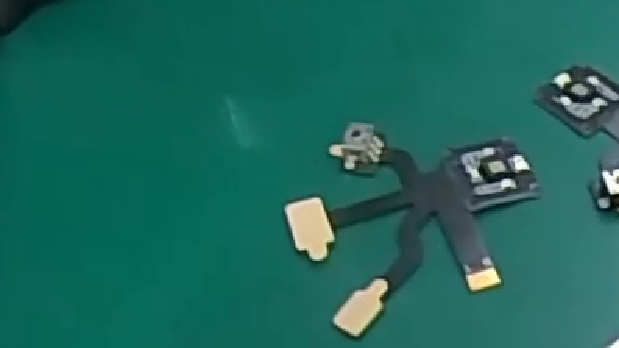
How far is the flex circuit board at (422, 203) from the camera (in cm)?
14.4
